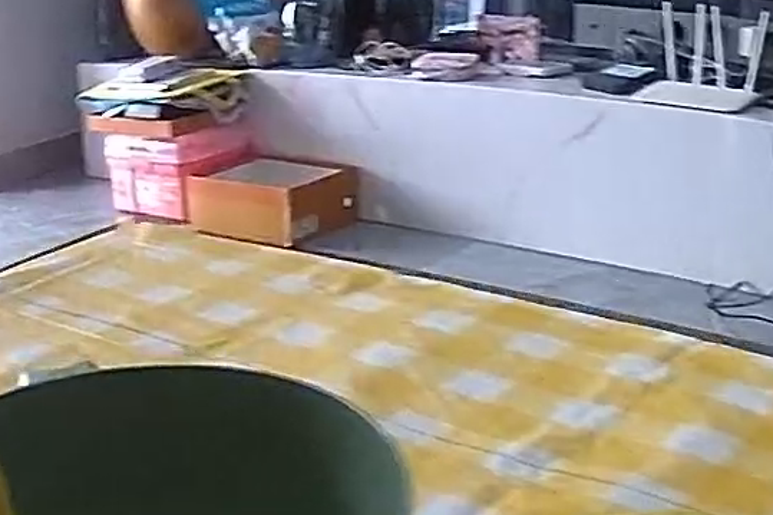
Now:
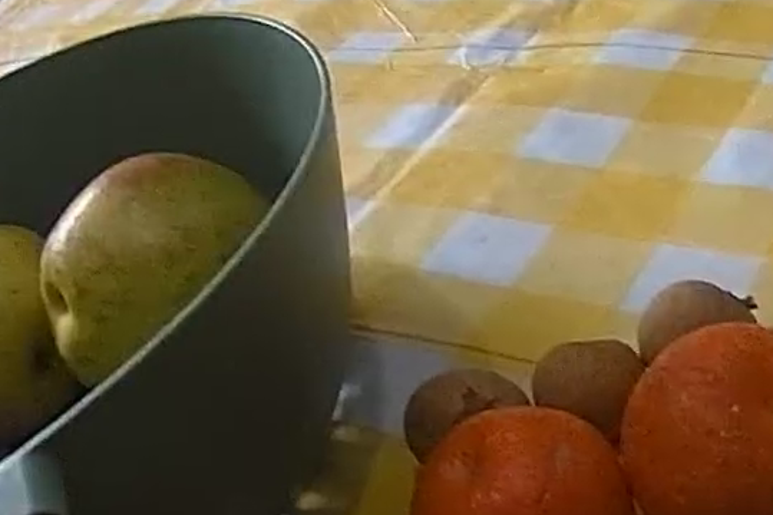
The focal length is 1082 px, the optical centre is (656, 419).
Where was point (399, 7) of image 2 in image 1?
[443, 396]
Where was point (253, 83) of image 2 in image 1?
[342, 468]
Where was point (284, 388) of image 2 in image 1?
out of view
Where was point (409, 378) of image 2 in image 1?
out of view
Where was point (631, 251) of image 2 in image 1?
out of view
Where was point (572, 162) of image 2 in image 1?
out of view
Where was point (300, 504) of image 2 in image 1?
out of view
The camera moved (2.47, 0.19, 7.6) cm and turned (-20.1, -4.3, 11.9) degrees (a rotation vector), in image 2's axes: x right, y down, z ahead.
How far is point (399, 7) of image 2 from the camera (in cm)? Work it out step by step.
Match in image 1: (443, 396)
Lens distortion: too large to triangulate
Depth by eye ≈ 44.1 cm
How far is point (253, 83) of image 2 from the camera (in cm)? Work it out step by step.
Match in image 1: (342, 468)
Lens distortion: too large to triangulate
Depth by eye ≈ 26.4 cm
